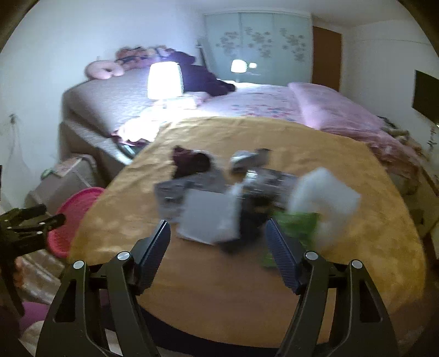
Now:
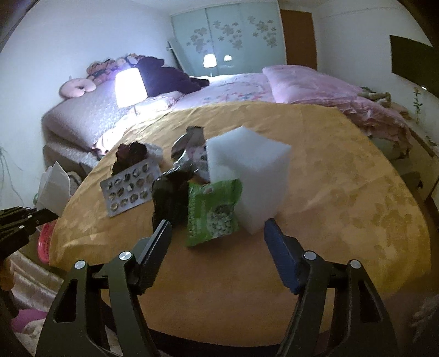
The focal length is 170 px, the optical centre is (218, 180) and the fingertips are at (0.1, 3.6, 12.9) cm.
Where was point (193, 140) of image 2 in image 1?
[259, 161]
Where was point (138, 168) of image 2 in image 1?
[204, 179]
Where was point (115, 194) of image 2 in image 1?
[172, 201]
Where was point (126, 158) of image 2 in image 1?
[186, 165]
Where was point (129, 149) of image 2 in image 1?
[191, 156]
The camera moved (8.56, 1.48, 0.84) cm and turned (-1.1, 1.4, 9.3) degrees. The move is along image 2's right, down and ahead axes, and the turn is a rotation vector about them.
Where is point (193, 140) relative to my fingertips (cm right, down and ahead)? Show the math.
Match in image 1: (259, 161)
Lens distortion: small
Without the rotation = (259, 161) rotated by (1.1, -1.4, -9.3) degrees = (251, 152)
Disparity in x = 251 - 193 = 58 px
Pixels from centre = 251 - 218 = 33 px
Depth = (focal length * move right - pixels from centre * move ahead) / disparity = (170 * 8.56 - 33 * 0.84) / 58 = (1455.2 - 27.72) / 58 = 1427.48 / 58 = 24.6 cm
Right of the camera: about -3.7 cm
Down from the camera: about -6.1 cm
Offset = (right, down, depth) - fingertips = (-3.7, -6.1, 24.6) - (0.1, 3.6, 12.9) = (-3.8, -9.7, 11.7) cm
Between the fingers? no
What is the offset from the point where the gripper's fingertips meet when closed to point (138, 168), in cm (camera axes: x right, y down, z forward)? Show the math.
Match in image 1: (204, 179)
Lens distortion: too large to triangulate
Estimated depth: about 21.3 cm
Right of the camera: about -10.8 cm
Down from the camera: about -1.7 cm
Offset = (right, down, depth) - fingertips = (-10.8, -1.7, 21.3) - (0.1, 3.6, 12.9) = (-10.9, -5.3, 8.4) cm
Between the fingers? no
